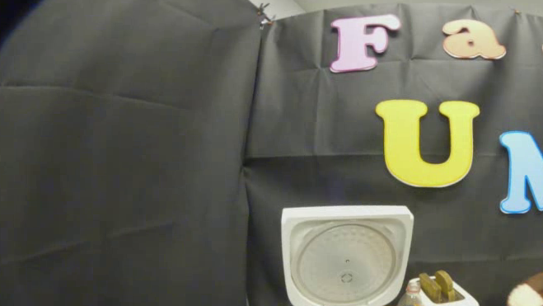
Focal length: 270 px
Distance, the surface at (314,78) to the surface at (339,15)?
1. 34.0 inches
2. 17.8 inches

2

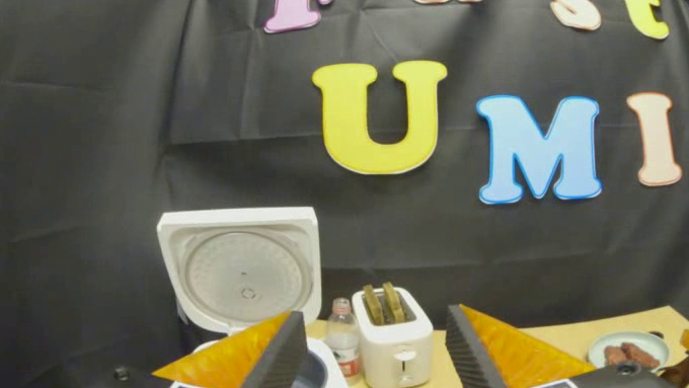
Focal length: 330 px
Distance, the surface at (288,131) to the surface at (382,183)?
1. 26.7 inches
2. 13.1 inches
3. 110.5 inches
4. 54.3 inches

2

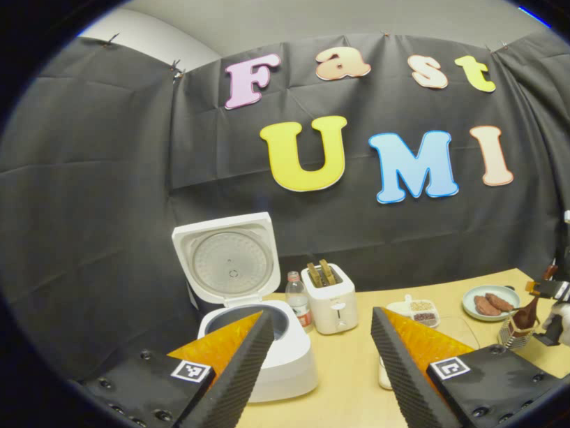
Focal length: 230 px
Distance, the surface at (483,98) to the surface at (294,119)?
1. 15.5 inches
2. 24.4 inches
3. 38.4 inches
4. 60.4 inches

3

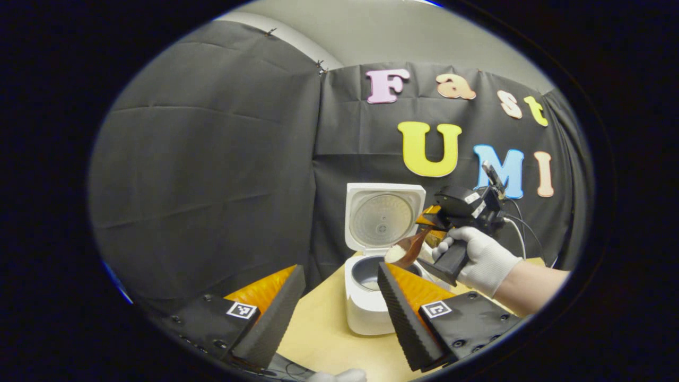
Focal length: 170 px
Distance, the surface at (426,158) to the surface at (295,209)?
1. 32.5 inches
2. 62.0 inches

1

